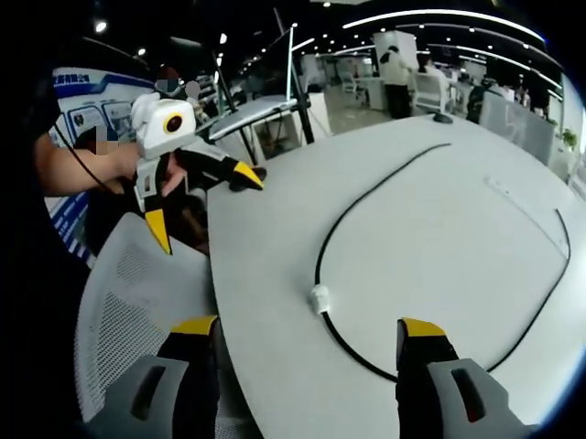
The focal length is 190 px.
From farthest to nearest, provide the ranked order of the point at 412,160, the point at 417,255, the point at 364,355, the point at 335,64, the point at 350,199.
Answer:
the point at 335,64
the point at 412,160
the point at 350,199
the point at 417,255
the point at 364,355

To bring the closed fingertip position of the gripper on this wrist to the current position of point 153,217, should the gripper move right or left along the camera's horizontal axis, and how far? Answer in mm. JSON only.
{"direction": "left", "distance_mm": 166}

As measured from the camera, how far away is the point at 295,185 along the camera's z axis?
0.408 meters

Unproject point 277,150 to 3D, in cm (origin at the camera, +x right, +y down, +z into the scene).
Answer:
(-30.7, -97.4, 230.4)

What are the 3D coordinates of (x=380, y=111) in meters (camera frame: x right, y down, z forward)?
(1.521, -2.263, 3.053)

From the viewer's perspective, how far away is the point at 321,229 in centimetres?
29.9

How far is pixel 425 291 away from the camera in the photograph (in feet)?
0.615

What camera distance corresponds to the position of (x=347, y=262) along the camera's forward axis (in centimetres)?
24.6

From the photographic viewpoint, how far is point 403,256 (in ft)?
0.754

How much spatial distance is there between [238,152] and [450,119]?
5.242 ft

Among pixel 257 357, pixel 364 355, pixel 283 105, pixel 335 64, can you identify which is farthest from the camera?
pixel 335 64

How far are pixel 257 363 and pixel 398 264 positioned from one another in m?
0.208

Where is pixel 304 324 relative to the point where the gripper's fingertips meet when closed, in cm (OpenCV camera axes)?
(-0.1, 4.8, 7.4)

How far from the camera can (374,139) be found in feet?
1.679

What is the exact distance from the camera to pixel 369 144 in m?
0.492

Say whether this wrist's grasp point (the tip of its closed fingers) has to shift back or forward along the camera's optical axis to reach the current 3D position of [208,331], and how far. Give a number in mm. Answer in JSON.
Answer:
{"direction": "back", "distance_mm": 48}

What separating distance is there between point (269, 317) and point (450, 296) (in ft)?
0.727

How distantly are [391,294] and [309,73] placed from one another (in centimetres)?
549.4

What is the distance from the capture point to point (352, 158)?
1.455ft

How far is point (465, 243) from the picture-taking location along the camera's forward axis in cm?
21.0

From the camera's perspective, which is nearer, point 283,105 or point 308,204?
point 308,204

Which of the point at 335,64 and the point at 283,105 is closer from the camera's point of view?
the point at 283,105

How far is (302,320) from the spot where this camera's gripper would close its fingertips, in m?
0.090

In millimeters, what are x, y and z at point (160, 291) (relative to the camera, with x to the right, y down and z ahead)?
(-203, 92, 212)

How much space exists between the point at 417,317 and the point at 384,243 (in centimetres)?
11.4

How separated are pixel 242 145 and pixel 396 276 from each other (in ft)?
5.487

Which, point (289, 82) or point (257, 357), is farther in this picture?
point (289, 82)
